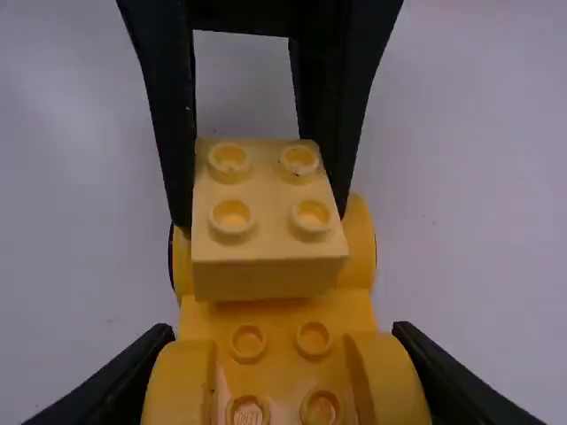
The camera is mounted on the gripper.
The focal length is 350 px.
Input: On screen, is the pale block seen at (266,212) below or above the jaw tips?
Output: Above
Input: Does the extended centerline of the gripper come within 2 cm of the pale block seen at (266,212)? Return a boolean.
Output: False
